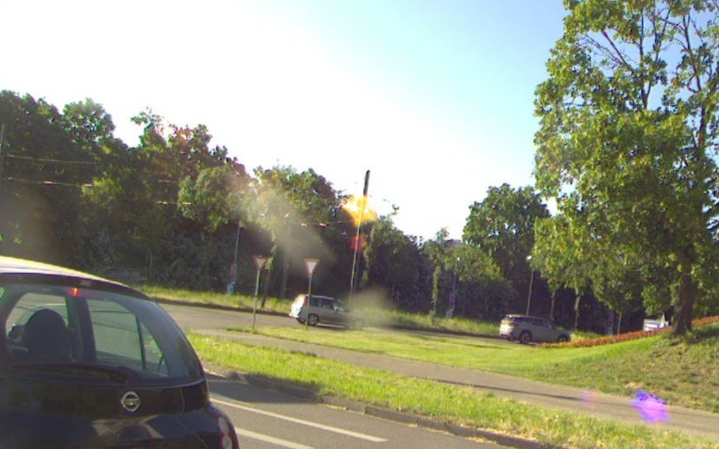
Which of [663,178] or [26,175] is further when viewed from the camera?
[26,175]

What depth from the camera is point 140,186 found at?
76602mm

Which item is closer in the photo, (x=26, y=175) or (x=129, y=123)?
(x=26, y=175)

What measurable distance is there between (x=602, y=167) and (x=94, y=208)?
58.9 metres

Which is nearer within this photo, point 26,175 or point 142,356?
point 142,356

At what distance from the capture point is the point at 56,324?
4.90 meters

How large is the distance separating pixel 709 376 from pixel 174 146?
211 ft

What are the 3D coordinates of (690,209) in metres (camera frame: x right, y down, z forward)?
(7.60, -0.37, 18.94)

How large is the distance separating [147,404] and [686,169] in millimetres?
21982

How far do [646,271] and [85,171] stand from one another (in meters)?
48.8

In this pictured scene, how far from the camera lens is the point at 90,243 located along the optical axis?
73.8m

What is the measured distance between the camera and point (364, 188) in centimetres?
5031

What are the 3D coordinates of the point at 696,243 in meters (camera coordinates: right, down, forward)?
(7.82, 0.40, 19.00)

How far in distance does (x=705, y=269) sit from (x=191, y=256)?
61641 mm

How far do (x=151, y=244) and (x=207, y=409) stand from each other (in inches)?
2816

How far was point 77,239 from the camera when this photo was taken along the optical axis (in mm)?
73650

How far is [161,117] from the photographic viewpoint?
3154 inches

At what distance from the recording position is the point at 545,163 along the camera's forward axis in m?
21.8

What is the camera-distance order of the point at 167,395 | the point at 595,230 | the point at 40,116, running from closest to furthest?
1. the point at 167,395
2. the point at 595,230
3. the point at 40,116

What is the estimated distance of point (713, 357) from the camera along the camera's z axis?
20803mm

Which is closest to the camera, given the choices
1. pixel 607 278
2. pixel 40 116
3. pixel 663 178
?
pixel 663 178

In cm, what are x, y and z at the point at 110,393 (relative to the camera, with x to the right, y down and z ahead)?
(-110, 73, 390)

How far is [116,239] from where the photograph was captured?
75.2 metres
